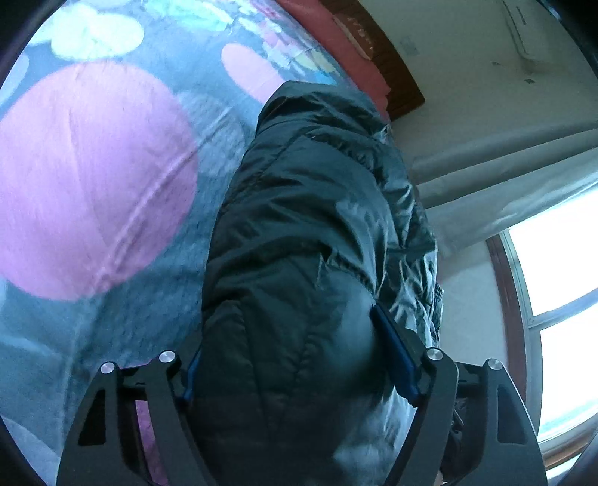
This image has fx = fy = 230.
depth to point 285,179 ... 10.7 cm
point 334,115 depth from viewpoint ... 14.5 cm
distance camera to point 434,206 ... 81.8 cm
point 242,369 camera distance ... 6.8 cm
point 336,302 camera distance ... 8.4 cm
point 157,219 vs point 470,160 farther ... point 470,160
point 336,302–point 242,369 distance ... 4.2 cm
